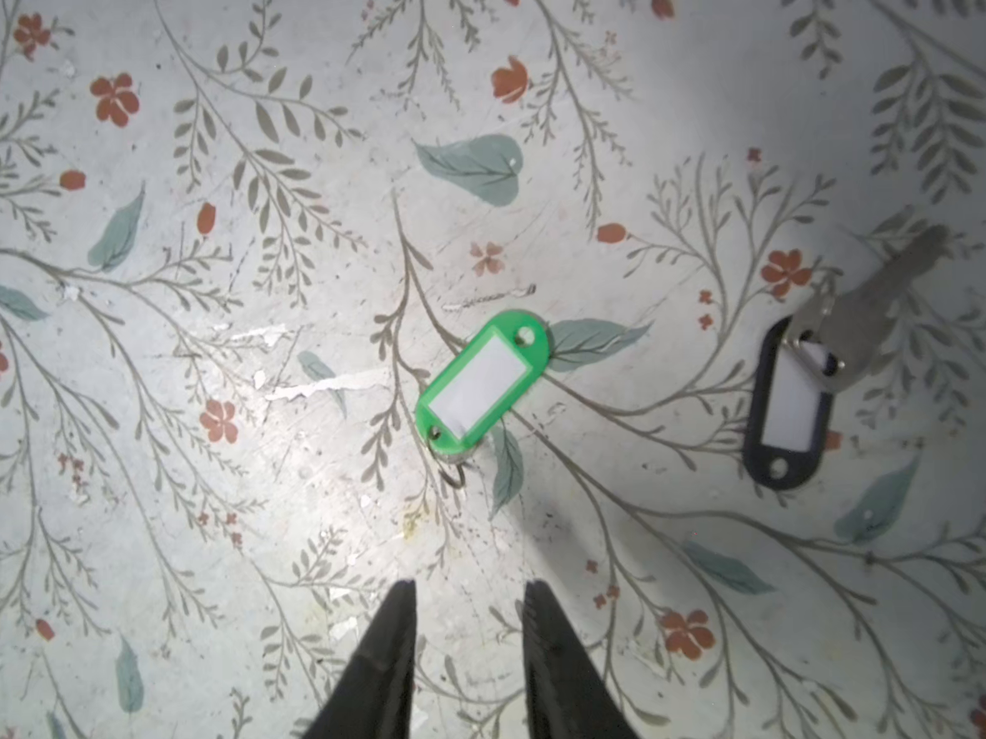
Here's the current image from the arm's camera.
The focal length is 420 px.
Operator: Would it be wrong to deny that the green tag seen at (494,370) is to the left of the silver key seen at (848,323), from the camera's perspective?
(a) yes
(b) no
Robot: a
Operator: To correct an aim that landed on the green tag seen at (494,370) when the silver key seen at (848,323) was the target, which way in the image should it move, left or right?
(a) left
(b) right
Robot: b
